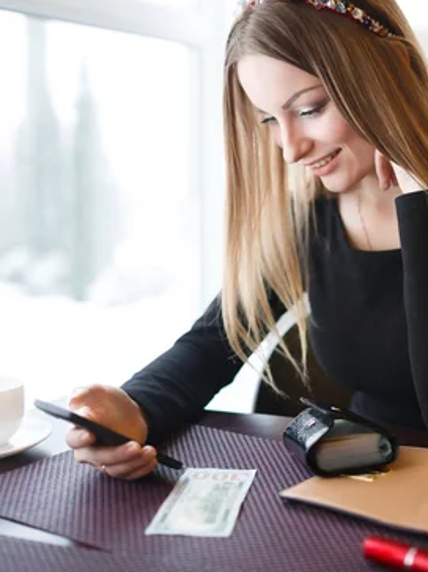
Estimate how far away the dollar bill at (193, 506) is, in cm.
77.6
